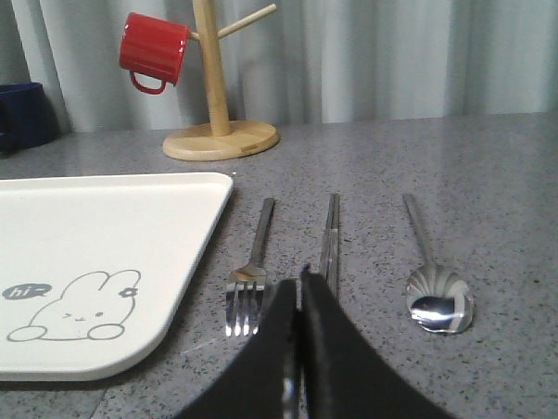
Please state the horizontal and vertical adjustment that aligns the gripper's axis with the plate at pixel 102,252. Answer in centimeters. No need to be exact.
15 cm to the left, then 10 cm down
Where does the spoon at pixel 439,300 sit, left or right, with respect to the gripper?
right
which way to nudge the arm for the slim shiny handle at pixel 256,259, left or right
left
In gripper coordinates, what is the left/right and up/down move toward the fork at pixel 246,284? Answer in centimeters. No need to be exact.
3 cm to the left, then 8 cm down
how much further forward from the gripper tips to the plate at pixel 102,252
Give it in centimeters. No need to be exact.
21 cm
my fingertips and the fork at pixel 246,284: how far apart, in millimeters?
167 mm
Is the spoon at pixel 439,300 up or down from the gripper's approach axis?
down
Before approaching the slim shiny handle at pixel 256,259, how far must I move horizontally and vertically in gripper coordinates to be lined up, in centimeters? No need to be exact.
3 cm to the left, then 9 cm down
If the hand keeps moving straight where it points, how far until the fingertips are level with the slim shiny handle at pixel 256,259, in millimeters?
190 mm
